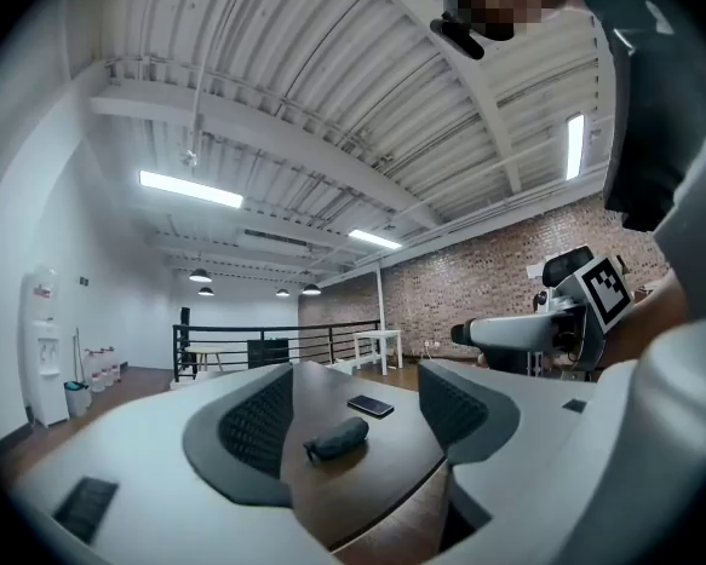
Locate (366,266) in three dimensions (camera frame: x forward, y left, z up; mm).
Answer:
(5400, -397, 472)

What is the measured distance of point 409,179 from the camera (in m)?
2.49

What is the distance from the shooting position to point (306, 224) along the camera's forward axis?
3679mm

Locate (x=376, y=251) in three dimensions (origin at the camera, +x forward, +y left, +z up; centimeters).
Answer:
(479.0, -61.6, 84.6)

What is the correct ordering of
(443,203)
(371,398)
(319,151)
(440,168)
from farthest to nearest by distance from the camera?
(443,203), (440,168), (319,151), (371,398)

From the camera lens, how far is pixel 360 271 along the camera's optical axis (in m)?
5.56

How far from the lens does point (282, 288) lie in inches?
246.68

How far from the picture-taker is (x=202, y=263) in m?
4.90

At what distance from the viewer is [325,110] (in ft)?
4.52

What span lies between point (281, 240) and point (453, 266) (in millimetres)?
3733

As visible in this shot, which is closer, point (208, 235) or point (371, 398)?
point (371, 398)

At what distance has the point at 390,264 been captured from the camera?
4.83 meters

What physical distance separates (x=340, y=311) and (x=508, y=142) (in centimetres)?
574.3

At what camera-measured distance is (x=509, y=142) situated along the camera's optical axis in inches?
51.76

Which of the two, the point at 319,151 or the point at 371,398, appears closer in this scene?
the point at 371,398

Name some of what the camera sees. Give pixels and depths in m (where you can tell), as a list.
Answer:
- table [386, 484]
- pouch [337, 438]: 0.323 m

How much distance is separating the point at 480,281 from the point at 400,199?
88.46 inches

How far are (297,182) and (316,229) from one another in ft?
4.84
